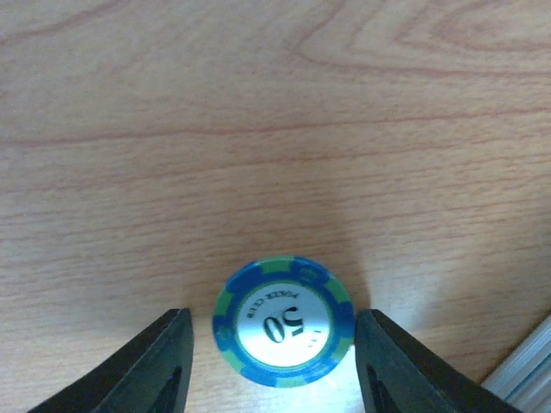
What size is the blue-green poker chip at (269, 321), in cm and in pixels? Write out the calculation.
Physical span ~ 3.9 cm
Opposite edges: (213, 321), (355, 321)
Span in pixels = 355 - 213 = 142 px
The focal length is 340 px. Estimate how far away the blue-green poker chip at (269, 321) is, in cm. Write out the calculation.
Distance = focal length * physical span / span in pixels = 340 * 3.9 / 142 = 9.3 cm
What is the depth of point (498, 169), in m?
0.087
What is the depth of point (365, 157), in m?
0.087
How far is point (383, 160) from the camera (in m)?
0.087
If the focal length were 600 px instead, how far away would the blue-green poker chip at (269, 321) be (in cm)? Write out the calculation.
Distance = focal length * physical span / span in pixels = 600 * 3.9 / 142 = 16.5 cm
